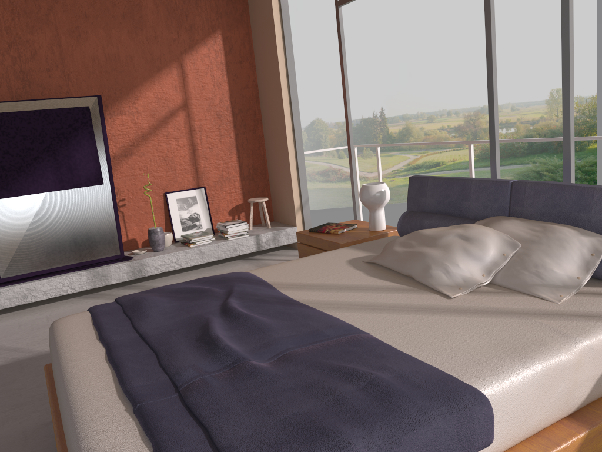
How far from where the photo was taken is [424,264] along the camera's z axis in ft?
8.25

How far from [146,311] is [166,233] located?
10.8 feet

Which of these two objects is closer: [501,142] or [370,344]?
[370,344]

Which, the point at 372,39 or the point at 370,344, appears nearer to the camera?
the point at 370,344

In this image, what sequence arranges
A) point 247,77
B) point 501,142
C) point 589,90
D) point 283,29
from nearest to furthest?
point 501,142 → point 283,29 → point 247,77 → point 589,90

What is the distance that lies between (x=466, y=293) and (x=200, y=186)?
13.4ft

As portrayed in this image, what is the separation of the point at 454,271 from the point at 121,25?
441cm

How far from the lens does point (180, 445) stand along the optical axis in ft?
4.47

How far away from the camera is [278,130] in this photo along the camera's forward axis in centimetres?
581

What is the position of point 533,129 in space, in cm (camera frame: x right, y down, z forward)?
(931, -387, 2088)

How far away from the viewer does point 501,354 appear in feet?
5.63

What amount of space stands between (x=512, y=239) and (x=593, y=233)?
332 mm

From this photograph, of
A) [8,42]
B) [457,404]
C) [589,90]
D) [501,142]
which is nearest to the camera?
[457,404]

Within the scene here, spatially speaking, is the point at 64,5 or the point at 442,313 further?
the point at 64,5

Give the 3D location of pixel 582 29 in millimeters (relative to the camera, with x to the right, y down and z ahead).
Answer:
(10714, -7467, 19856)

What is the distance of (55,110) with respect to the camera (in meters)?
4.71

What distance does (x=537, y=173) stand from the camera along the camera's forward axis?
21198 mm

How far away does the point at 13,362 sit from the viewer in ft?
11.7

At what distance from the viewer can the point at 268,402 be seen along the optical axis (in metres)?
1.51

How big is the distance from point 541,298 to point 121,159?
4445 mm

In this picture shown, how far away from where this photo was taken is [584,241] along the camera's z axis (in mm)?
2272

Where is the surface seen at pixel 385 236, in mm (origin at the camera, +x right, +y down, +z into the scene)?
(601, 78, 3717)

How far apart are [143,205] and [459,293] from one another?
4084 millimetres
